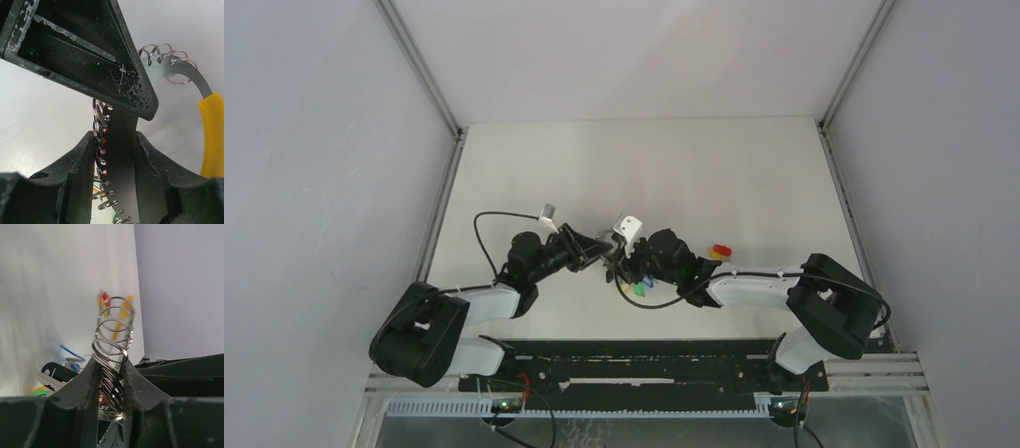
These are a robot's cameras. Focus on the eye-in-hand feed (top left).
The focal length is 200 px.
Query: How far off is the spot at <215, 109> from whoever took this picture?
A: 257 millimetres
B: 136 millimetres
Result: B
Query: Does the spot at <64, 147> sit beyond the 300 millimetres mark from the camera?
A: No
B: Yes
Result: A
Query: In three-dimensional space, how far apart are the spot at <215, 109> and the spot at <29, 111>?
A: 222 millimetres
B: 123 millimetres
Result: A
